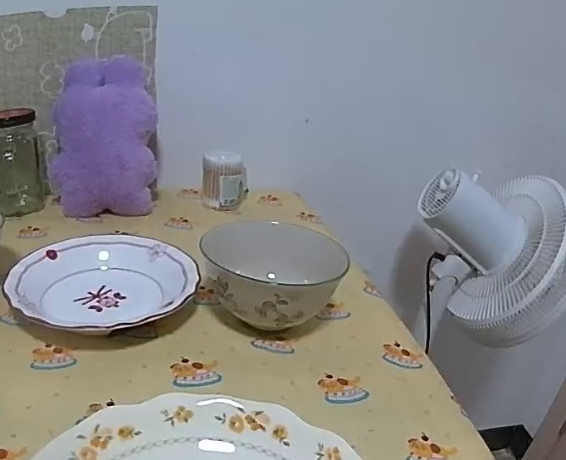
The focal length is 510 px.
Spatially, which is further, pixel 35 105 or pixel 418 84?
pixel 418 84

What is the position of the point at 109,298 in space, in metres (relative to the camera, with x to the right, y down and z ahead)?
(-0.159, 0.061, 0.447)

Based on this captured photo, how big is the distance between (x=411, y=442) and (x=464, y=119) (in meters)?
0.671

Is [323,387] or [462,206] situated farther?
[462,206]

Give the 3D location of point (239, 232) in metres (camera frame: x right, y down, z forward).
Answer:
(-0.040, 0.002, 0.476)

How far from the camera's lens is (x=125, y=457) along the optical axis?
26.7 cm

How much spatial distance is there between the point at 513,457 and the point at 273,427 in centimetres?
134.0

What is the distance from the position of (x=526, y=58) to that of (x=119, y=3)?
702 mm

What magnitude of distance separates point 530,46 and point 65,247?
870 mm

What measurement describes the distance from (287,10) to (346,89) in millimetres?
152

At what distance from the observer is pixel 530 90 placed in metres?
0.879

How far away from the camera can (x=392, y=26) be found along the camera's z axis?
76.9 centimetres

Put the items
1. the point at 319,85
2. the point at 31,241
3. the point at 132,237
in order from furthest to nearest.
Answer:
1. the point at 319,85
2. the point at 31,241
3. the point at 132,237

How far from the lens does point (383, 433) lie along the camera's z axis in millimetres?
343

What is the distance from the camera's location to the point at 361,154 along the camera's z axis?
0.836 meters

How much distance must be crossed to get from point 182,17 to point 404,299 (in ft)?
2.090

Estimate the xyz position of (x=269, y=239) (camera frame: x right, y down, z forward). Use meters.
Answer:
(-0.013, 0.009, 0.484)

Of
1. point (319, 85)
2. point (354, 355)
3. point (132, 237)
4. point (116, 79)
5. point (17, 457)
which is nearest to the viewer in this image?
point (17, 457)

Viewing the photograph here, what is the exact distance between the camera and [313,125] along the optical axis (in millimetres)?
795

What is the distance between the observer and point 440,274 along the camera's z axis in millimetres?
768

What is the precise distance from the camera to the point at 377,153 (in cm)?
84.3

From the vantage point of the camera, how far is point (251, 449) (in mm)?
289
